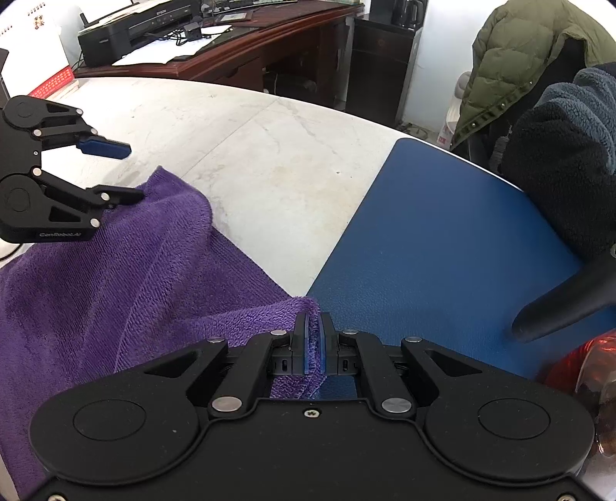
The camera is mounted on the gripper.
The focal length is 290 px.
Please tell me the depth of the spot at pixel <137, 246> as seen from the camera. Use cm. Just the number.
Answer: 17.9
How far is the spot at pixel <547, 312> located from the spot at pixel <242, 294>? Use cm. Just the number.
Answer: 18.6
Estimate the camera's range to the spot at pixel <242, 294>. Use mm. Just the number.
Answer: 176
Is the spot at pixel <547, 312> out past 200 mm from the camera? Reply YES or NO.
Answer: NO.
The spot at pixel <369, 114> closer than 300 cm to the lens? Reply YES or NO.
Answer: YES.
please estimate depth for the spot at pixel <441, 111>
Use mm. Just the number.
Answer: 1400
